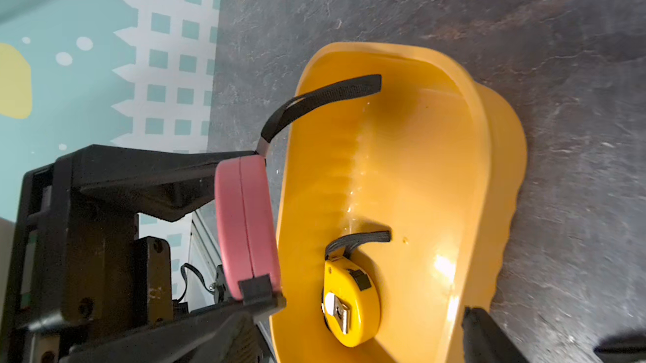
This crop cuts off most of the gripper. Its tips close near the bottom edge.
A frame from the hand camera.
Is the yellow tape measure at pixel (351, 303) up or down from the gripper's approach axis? down
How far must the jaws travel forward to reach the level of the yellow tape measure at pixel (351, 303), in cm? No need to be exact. ~12 centimeters
